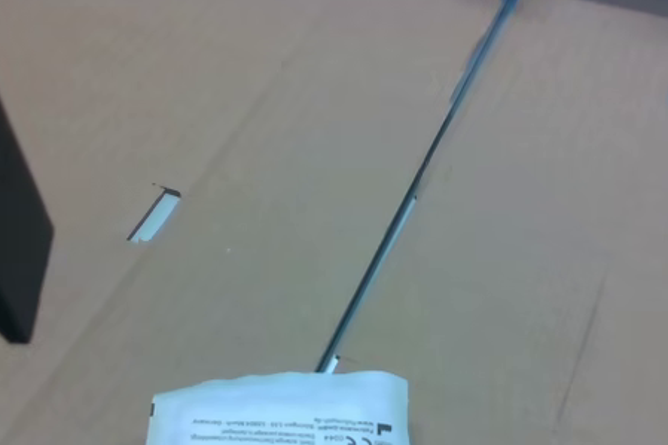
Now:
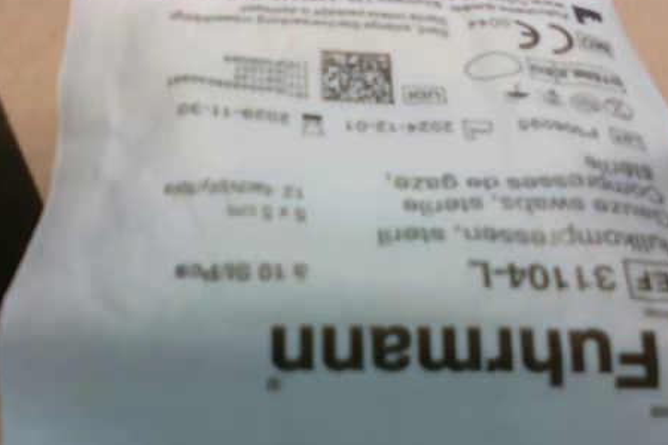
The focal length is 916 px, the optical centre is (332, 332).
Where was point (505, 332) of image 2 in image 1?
out of view
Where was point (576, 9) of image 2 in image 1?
[379, 425]
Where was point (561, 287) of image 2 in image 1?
out of view
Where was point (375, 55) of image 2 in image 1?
out of view
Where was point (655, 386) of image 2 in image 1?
out of view
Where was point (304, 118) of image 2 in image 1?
out of view
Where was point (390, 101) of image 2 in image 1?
out of view
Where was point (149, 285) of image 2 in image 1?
out of view
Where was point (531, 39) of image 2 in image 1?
out of view
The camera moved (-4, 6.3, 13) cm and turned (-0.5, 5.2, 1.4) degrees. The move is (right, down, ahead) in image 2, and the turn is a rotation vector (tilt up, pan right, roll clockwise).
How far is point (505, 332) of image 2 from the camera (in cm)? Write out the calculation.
Same point in image 1: out of view, so can't triangulate
Depth by eye ≈ 8.5 cm
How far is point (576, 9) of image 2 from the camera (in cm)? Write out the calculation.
Same point in image 1: (379, 425)
Lens distortion: small
Corrected for the turn = (379, 425) rotated by (0.5, -5.2, -1.4) degrees = (298, 417)
Disparity in y = 417 - 9 = 408 px
Pixels from centre = 417 - 332 = 85 px
Depth = (focal length * move down - pixels from centre * move ahead) / disparity = (916 * 6.3 - 85 * 13) / 408 = (5770.8 - 1105) / 408 = 4665.8 / 408 = 11.4 cm
